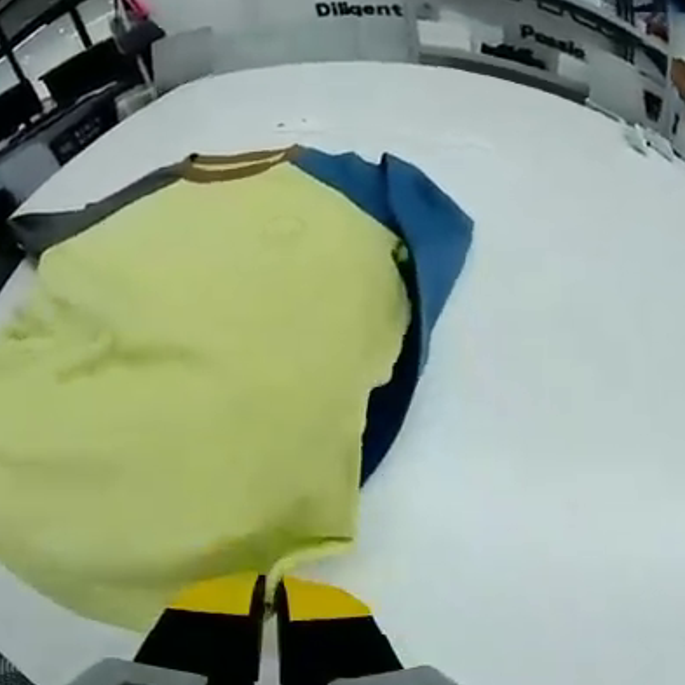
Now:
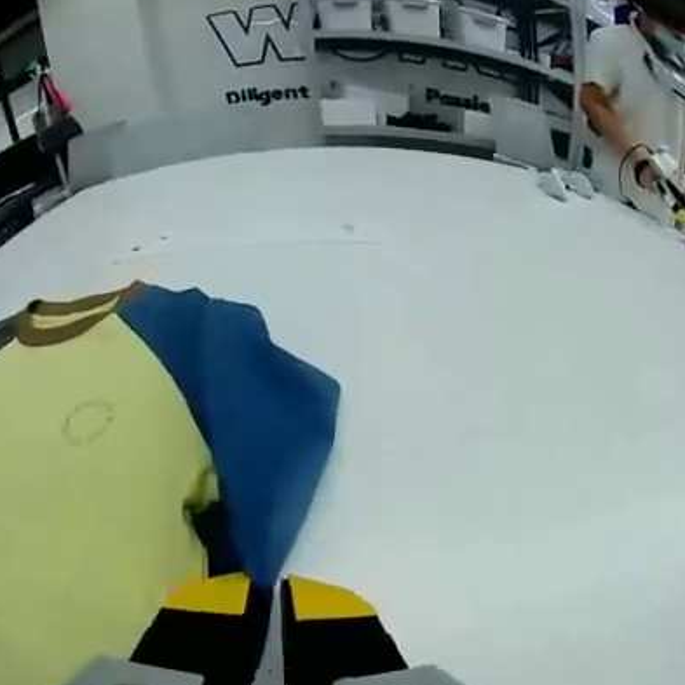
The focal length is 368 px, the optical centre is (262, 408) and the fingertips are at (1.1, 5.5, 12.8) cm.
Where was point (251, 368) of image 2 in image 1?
[422, 200]
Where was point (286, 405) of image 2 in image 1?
[447, 231]
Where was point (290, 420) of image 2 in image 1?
[451, 246]
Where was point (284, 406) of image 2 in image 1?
[446, 232]
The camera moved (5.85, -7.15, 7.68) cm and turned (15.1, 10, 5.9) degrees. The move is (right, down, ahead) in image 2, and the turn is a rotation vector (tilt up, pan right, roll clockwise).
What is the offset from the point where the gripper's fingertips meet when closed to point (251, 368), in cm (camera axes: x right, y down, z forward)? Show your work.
Same point in image 1: (422, 200)
Lens distortion: too large to triangulate
Depth by eye: about 17.4 cm
Right of the camera = (x - centre x) * depth / focal length = (251 - 262) * 17.4 / 368 = -0.5 cm
Down from the camera = (y - centre y) * depth / focal length = (368 - 408) * 17.4 / 368 = -1.9 cm
From the fingertips = (right, down, depth) - fingertips = (-0.5, -1.9, 17.4) - (1.1, 5.5, 12.8) = (-1.6, -7.4, 4.6) cm
Would closing now pinch that exact spot? no
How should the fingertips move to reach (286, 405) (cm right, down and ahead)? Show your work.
Same point in image 1: (447, 231)
Lens distortion: too large to triangulate
Depth by eye: about 16.1 cm
Right of the camera = (x - centre x) * depth / focal length = (286 - 262) * 16.1 / 368 = 1.1 cm
Down from the camera = (y - centre y) * depth / focal length = (405 - 408) * 16.1 / 368 = -0.1 cm
From the fingertips = (right, down, depth) - fingertips = (1.1, -0.1, 16.1) - (1.1, 5.5, 12.8) = (0.0, -5.6, 3.3) cm
Would closing now pinch that exact spot? no
